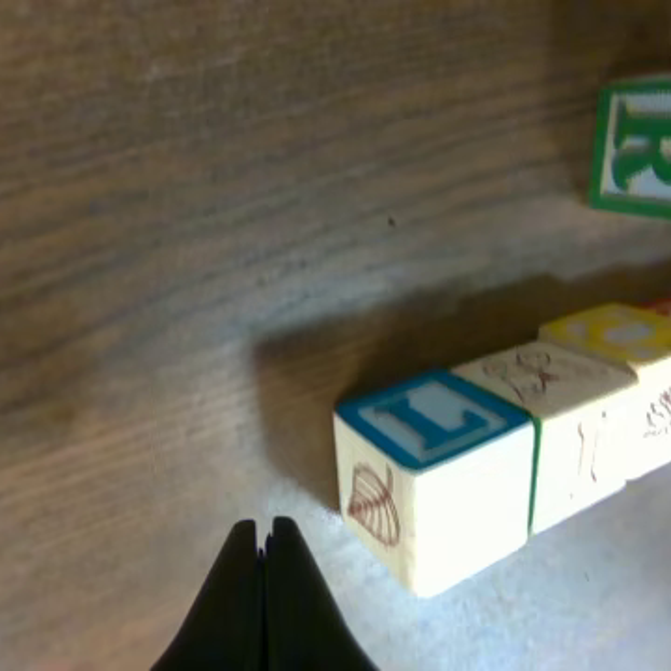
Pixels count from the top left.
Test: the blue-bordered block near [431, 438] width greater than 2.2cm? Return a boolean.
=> True
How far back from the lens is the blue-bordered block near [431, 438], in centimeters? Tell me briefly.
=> The depth is 11.8cm.
